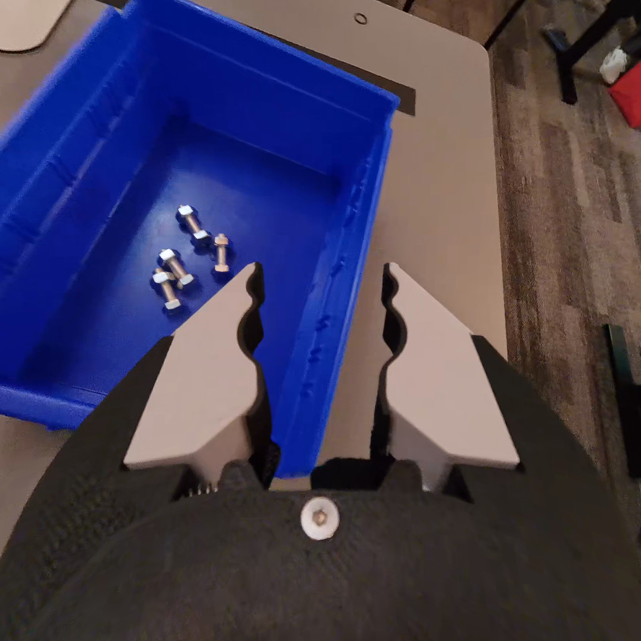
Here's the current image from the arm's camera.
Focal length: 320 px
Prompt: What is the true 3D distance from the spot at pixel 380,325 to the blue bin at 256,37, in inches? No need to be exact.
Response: About 10 inches apart.

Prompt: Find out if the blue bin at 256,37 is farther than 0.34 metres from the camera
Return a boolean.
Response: False

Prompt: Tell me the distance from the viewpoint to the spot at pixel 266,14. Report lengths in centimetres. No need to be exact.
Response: The camera is 37 centimetres from the spot at pixel 266,14.

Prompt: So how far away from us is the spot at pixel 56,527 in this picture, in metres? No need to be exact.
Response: Maybe 0.05 metres.

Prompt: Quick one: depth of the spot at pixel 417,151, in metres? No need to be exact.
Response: It's about 0.37 metres away.

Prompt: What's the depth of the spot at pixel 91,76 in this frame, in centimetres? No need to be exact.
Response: About 20 centimetres.

